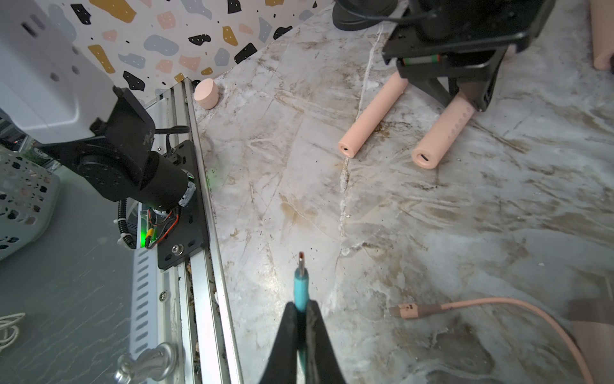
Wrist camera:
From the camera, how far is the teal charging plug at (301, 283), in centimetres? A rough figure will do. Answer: about 9 centimetres
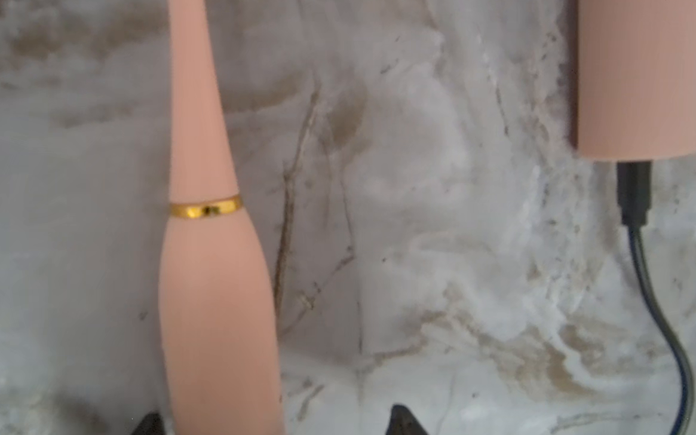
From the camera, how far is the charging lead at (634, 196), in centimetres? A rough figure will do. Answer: about 12 centimetres
